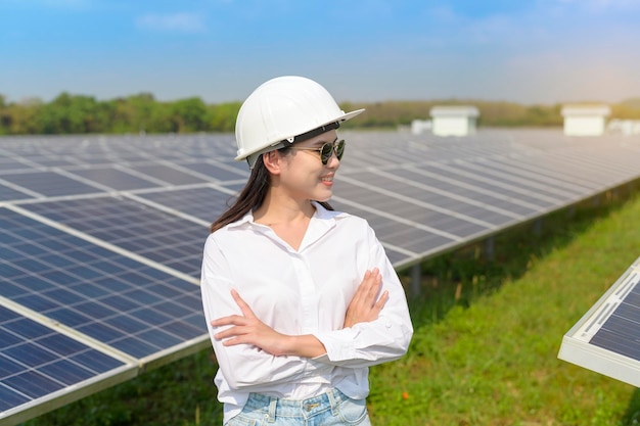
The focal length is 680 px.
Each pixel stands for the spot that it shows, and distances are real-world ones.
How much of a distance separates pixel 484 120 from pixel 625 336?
3011 inches

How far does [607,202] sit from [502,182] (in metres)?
8.46

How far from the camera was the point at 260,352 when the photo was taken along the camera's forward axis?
97.3 inches

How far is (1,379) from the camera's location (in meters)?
3.59

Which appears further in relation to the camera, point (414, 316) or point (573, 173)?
point (573, 173)

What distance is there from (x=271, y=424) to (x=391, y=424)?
3914 mm

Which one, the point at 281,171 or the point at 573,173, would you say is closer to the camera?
the point at 281,171

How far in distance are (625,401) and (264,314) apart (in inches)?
207

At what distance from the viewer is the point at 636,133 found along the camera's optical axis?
41625mm

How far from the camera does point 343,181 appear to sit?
1048 centimetres

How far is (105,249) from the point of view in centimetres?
583

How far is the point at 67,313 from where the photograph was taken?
451 centimetres

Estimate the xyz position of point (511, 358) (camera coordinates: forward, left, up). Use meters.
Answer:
(7.52, -2.13, -1.61)

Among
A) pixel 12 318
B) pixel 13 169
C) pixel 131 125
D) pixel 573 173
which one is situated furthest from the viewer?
pixel 131 125

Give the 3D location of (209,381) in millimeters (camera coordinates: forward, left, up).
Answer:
(7371, 1206, -1834)

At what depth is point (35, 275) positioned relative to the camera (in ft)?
16.5

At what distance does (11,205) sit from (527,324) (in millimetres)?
6184

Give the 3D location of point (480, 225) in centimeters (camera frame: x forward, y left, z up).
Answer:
(873, -206, -16)

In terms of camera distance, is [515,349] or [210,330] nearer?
[210,330]

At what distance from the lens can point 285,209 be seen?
2.74 meters

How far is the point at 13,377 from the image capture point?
3637 millimetres

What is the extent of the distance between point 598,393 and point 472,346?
60.0 inches

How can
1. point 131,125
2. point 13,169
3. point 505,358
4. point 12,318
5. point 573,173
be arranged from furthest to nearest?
1. point 131,125
2. point 573,173
3. point 13,169
4. point 505,358
5. point 12,318
